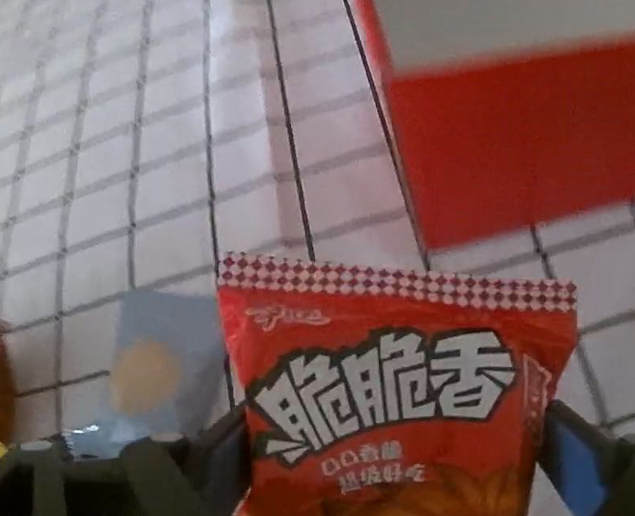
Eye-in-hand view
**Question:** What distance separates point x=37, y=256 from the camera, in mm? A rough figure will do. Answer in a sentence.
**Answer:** Relative to the camera, point x=37, y=256 sits at a depth of 313 mm.

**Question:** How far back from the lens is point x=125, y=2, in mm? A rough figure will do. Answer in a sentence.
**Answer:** The z-distance from the camera to point x=125, y=2 is 416 mm.

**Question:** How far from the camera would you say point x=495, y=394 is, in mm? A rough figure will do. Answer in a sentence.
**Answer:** The range from the camera to point x=495, y=394 is 115 mm.

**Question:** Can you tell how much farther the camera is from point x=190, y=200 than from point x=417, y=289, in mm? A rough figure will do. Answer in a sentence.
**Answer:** Seen from the camera, point x=190, y=200 lies further off than point x=417, y=289 by about 172 mm.

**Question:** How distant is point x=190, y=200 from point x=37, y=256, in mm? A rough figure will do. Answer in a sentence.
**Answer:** The actual distance between point x=37, y=256 and point x=190, y=200 is close to 101 mm.

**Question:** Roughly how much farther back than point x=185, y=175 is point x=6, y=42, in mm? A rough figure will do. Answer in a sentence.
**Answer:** Compared with point x=185, y=175, point x=6, y=42 is farther from the lens by 147 mm.

